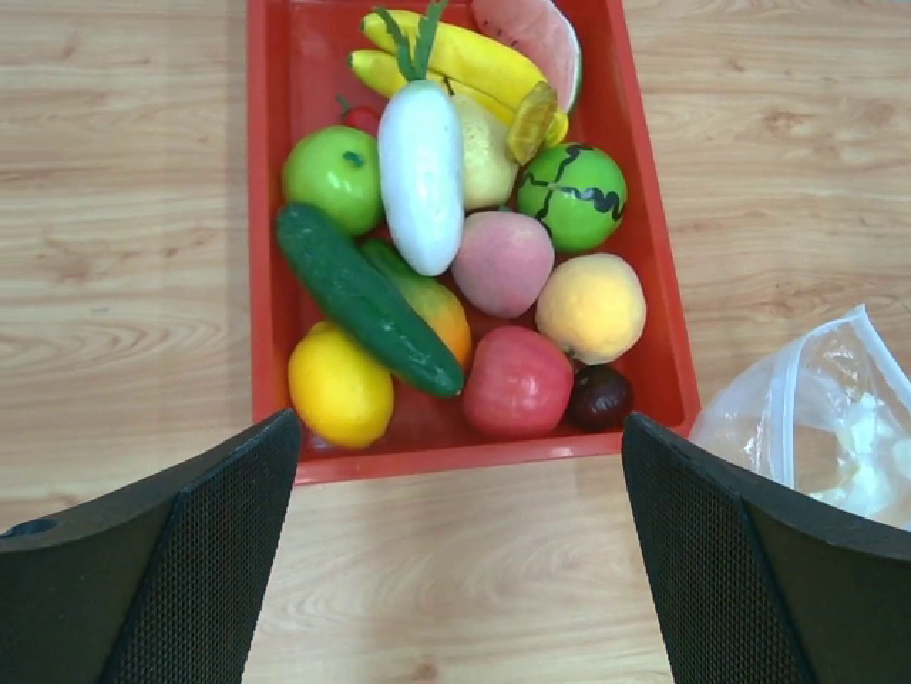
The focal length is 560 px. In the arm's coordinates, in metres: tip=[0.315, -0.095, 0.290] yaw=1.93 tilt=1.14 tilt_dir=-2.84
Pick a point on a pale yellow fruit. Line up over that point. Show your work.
Pale yellow fruit: pixel (590, 309)
Where the gripper would land: (419, 467)
Gap right in the picture ≈ 0.113 m
Gap up in the picture ≈ 0.108 m
Picture right, in the arm's axes = (cos(yaw), sin(yaw)) = (cos(1.93), sin(1.93)) = (-0.352, 0.936)
Picture up, in the arm's axes = (-sin(yaw), cos(yaw)) = (-0.936, -0.352)
Move = gap right × picture right + gap up × picture up = 0.113 × (-0.352, 0.936) + 0.108 × (-0.936, -0.352) = (-0.141, 0.068) m
Goal = tip + move = (0.315, -0.095) + (-0.141, 0.068) = (0.174, -0.027) m
Length of the move = √((-0.141)² + 0.068²) = 0.157 m
Lined up before the move (within 0.02 m)? 0.157 ≥ 0.02, so no
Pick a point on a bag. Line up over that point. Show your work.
Bag: pixel (814, 419)
Where the gripper would land: (419, 467)
Gap right in the picture ≈ 0.289 m
Gap up in the picture ≈ 0.040 m
Picture right, in the arm's axes = (cos(yaw), sin(yaw)) = (cos(1.93), sin(1.93)) = (-0.352, 0.936)
Picture up, in the arm's axes = (-sin(yaw), cos(yaw)) = (-0.936, -0.352)
Move = gap right × picture right + gap up × picture up = 0.289 × (-0.352, 0.936) + 0.040 × (-0.936, -0.352) = (-0.139, 0.256) m
Goal = tip + move = (0.315, -0.095) + (-0.139, 0.256) = (0.176, 0.161) m
Length of the move = √((-0.139)² + 0.256²) = 0.291 m
Lined up before the move (within 0.02 m)? 0.291 ≥ 0.02, so no
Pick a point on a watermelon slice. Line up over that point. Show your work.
Watermelon slice: pixel (533, 27)
Where the gripper would land: (419, 467)
Gap right in the picture ≈ 0.087 m
Gap up in the picture ≈ 0.377 m
Picture right, in the arm's axes = (cos(yaw), sin(yaw)) = (cos(1.93), sin(1.93)) = (-0.352, 0.936)
Picture up, in the arm's axes = (-sin(yaw), cos(yaw)) = (-0.936, -0.352)
Move = gap right × picture right + gap up × picture up = 0.087 × (-0.352, 0.936) + 0.377 × (-0.936, -0.352) = (-0.383, -0.051) m
Goal = tip + move = (0.315, -0.095) + (-0.383, -0.051) = (-0.068, -0.146) m
Length of the move = √((-0.383)² + (-0.051)²) = 0.386 m
Lined up before the move (within 0.02 m)? 0.386 ≥ 0.02, so no
